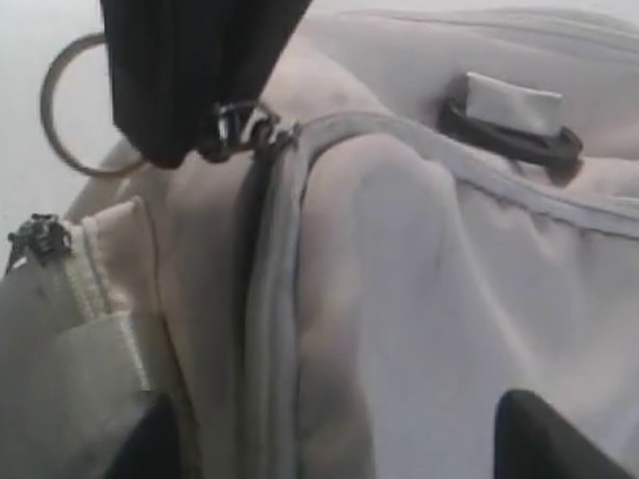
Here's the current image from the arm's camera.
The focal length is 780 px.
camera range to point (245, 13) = 11.2cm.
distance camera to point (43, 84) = 38.4cm.
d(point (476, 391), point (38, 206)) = 24.6cm.
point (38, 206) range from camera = 35.3cm.
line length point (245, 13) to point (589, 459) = 7.5cm.
